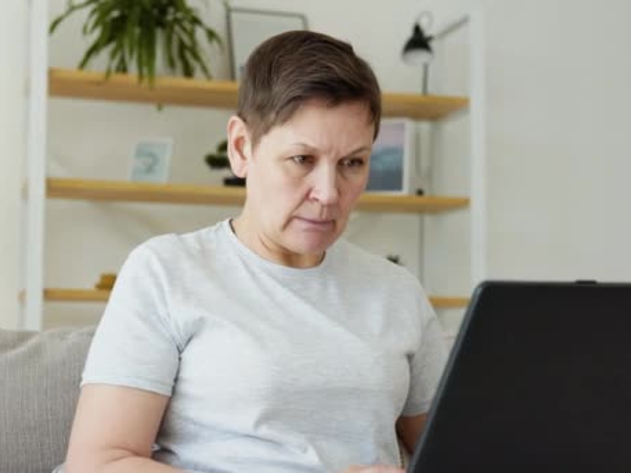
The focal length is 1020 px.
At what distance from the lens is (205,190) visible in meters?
3.06

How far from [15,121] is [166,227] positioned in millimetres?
593

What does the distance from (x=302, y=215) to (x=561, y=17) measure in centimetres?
297

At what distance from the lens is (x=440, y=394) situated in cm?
82

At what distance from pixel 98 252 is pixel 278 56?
2254 millimetres

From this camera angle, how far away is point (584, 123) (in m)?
3.89

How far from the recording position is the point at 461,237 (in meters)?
3.53

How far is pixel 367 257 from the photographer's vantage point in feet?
4.36

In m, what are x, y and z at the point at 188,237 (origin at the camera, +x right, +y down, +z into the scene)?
(-0.16, 0.00, 1.24)

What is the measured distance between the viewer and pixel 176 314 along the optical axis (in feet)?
3.68

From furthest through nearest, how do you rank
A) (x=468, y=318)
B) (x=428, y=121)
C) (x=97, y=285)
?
(x=428, y=121)
(x=97, y=285)
(x=468, y=318)

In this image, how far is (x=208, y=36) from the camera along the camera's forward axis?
3278mm

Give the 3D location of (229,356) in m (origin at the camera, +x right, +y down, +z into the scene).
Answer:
(-0.09, 0.13, 1.11)

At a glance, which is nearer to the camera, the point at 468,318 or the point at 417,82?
the point at 468,318

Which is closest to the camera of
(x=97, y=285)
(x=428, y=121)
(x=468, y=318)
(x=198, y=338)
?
(x=468, y=318)

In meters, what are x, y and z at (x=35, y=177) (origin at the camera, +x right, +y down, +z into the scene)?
(-0.80, -0.17, 2.86)

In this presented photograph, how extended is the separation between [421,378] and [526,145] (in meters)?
2.65

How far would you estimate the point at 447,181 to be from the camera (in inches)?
143

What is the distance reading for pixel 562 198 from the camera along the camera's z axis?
152 inches

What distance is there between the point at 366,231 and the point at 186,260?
2.43 meters

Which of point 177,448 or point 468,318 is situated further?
point 177,448

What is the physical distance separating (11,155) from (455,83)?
1.57 meters
